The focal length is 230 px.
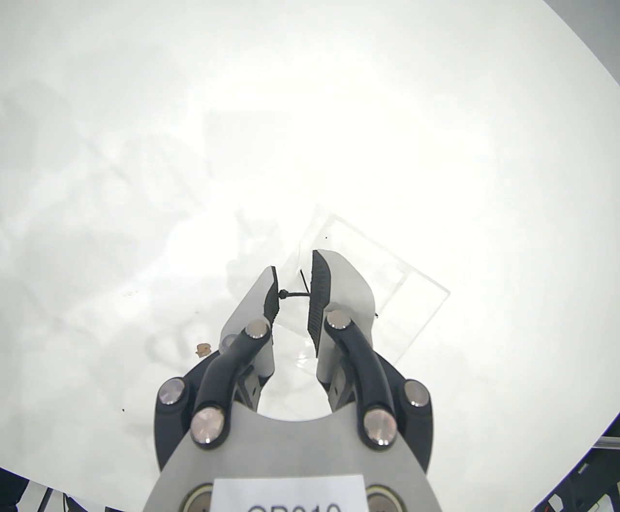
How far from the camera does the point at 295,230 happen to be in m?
0.17

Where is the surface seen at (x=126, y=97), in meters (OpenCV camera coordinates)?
(-0.111, -0.104, 0.141)

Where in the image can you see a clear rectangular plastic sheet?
[386,296]

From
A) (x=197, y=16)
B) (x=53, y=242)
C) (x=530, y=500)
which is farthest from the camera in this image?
(x=530, y=500)

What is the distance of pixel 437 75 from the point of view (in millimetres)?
154

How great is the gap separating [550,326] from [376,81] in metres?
0.28

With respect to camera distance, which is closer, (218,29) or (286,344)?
(218,29)

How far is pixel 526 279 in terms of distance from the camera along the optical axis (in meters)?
0.20

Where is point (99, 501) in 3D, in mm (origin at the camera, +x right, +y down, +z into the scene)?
(-202, 241, 215)

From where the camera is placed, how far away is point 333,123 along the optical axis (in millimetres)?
157

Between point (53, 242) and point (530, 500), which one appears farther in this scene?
point (530, 500)

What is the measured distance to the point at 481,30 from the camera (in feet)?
0.48

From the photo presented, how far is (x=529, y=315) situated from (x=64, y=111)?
40.5cm

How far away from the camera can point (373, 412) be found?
0.06 metres

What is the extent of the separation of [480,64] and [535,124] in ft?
0.22

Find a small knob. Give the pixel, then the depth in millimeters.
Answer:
(295, 292), 185 millimeters

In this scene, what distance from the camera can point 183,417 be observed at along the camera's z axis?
2.48 inches

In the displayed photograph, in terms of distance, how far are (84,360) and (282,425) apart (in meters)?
0.21

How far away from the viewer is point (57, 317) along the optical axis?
0.17 meters
